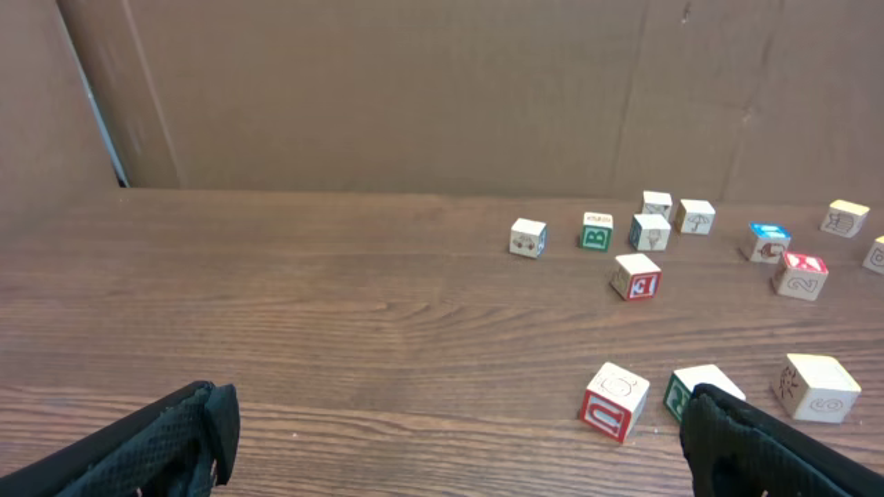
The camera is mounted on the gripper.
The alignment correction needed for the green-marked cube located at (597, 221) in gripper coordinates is 16 cm to the right and 11 cm down.
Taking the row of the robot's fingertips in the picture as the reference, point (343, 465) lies below it.
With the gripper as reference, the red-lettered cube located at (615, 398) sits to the right.
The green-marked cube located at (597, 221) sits 42 cm from the gripper's fingertips.
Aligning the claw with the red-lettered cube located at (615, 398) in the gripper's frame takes 11 cm to the right and 13 cm down.
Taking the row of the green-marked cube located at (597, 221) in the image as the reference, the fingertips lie below it.
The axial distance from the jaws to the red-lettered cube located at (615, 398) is 13 cm.
